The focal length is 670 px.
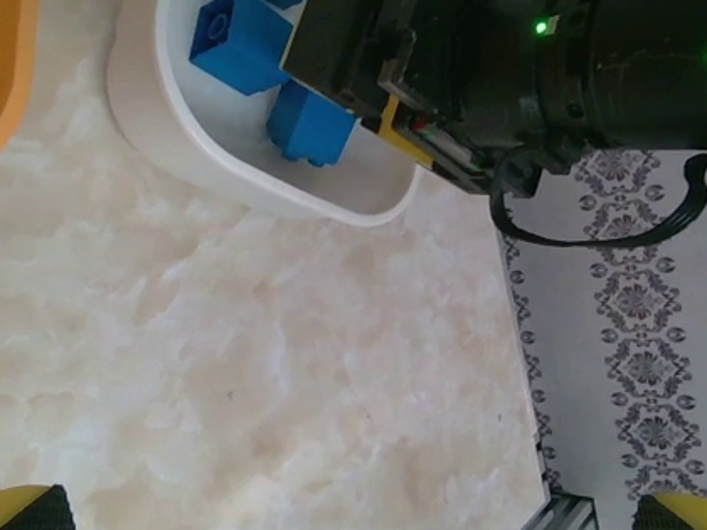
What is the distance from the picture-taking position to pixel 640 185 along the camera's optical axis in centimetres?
54.1

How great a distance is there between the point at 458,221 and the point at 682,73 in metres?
0.313

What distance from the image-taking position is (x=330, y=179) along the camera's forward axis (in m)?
0.376

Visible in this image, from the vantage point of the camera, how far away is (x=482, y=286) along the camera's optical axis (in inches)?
20.33

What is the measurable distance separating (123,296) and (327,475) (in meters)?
0.161

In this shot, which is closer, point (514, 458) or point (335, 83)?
point (335, 83)

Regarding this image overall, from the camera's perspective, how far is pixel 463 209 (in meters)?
0.506

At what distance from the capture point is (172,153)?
0.924ft

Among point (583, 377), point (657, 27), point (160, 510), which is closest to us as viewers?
point (657, 27)

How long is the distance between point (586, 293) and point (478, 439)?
181 millimetres

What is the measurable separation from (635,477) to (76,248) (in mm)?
528

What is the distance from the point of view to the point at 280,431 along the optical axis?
355mm

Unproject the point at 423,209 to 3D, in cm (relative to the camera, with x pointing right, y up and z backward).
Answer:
(4.9, 3.9, -46.8)

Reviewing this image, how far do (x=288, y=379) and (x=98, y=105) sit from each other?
0.556 feet

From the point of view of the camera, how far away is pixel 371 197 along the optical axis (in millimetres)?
351

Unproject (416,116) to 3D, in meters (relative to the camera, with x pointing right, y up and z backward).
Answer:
(0.024, 0.057, -0.256)

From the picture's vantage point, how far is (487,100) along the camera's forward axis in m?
0.239

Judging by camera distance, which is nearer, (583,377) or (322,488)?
(322,488)

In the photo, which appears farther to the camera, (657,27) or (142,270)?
(142,270)

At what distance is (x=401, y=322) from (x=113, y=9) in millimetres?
251

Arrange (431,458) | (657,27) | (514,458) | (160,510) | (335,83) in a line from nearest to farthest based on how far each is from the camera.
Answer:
(657,27) → (335,83) → (160,510) → (431,458) → (514,458)

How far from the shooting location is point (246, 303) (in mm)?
346

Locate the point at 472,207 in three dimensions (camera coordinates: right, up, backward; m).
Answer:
(0.092, 0.044, -0.515)
